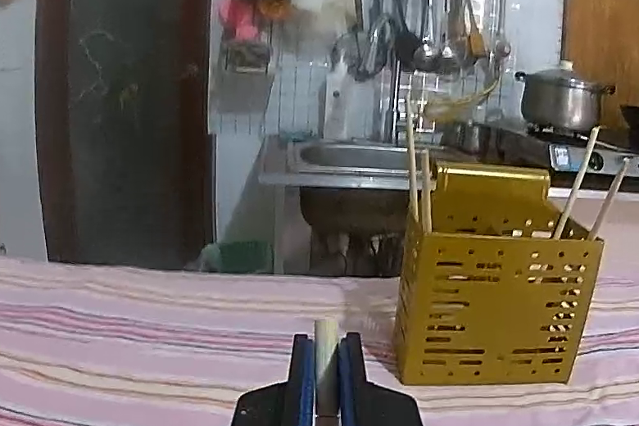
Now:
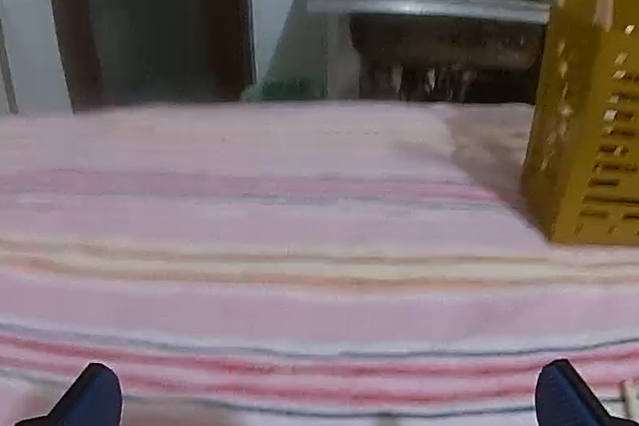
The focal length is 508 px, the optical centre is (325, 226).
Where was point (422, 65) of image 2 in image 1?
[364, 232]
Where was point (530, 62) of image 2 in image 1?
hidden
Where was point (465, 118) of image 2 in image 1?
[362, 290]
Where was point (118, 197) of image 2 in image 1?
[94, 334]
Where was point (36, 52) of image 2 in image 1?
[17, 186]
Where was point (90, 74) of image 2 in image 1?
[66, 213]
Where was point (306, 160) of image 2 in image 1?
[232, 320]
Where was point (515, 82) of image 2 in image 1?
hidden
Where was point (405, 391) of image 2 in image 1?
out of view
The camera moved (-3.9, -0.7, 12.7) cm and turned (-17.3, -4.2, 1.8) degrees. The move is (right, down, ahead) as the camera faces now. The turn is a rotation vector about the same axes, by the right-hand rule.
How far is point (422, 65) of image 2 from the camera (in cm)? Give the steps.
In image 1: (364, 232)
Lens distortion: too large to triangulate
Depth ≈ 105.5 cm
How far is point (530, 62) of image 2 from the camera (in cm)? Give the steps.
In image 1: hidden, so can't triangulate
Depth ≈ 104.8 cm
